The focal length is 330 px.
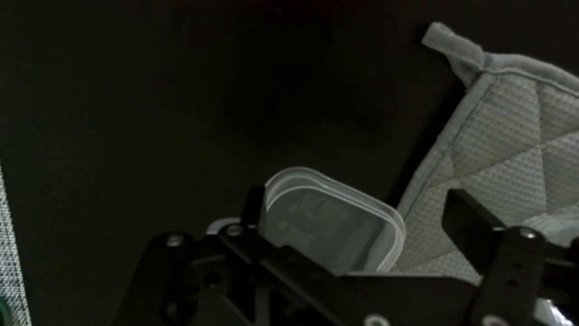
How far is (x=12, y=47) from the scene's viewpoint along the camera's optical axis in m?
0.162

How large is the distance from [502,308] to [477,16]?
156mm

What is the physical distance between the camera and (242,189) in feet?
0.670

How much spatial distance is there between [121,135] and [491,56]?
0.666ft

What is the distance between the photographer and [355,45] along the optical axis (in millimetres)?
175

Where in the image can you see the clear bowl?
(328, 229)

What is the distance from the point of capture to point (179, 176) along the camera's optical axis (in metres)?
0.197

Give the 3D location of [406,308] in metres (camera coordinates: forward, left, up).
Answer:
(0.084, -0.029, -0.036)

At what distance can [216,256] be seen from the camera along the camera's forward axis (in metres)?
0.111

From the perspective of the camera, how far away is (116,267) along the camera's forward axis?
0.724ft

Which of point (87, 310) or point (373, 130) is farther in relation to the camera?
point (87, 310)

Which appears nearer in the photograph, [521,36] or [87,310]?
[521,36]

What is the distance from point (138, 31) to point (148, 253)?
117 mm

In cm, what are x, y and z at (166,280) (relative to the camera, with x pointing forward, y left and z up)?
(8.9, 3.3, -3.1)

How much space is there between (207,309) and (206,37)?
18.5 centimetres

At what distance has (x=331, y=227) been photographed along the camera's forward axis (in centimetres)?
21.7

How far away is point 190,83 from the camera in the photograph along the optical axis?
0.176 m
